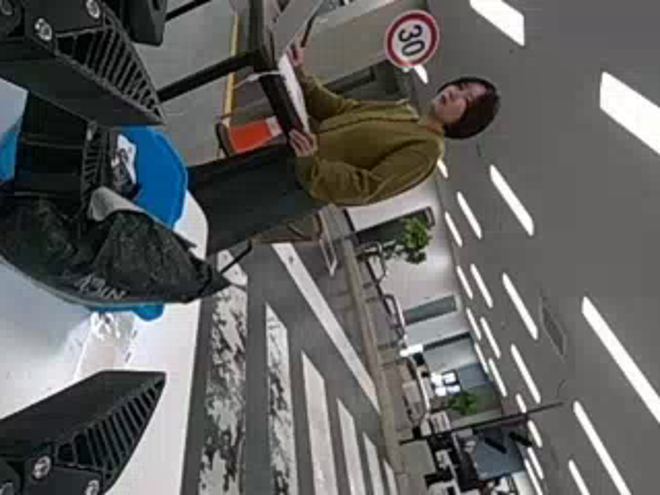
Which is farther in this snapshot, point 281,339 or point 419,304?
point 419,304

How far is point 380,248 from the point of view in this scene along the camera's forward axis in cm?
850.8

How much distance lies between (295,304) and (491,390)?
6.011 metres

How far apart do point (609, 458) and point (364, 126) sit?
5.868 meters

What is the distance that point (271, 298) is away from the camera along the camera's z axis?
3.718m

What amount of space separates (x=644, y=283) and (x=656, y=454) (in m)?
1.898

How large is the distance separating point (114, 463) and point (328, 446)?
406.9cm

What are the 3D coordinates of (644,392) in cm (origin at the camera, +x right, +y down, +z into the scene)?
(279.9, 129.7, 397.8)

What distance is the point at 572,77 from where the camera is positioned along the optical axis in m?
3.625

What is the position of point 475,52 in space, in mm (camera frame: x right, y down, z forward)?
(1835, -2465, 5630)

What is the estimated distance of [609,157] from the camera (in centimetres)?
342.4

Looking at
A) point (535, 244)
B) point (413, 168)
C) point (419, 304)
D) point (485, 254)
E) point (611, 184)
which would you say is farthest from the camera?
point (419, 304)

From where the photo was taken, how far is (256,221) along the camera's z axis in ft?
5.610

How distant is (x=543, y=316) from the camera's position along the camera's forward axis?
20.286 ft

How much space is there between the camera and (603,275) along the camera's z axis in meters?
4.144

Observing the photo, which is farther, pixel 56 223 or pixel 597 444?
pixel 597 444

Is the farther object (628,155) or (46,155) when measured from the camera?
(628,155)

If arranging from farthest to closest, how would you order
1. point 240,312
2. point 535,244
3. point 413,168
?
point 535,244
point 240,312
point 413,168

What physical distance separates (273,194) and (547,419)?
7.818 metres

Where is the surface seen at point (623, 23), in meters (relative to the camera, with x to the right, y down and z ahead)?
(1.892, -1.443, 2.865)

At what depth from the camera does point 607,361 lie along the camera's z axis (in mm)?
4718

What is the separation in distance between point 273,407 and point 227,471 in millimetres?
816

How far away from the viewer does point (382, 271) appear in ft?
28.479
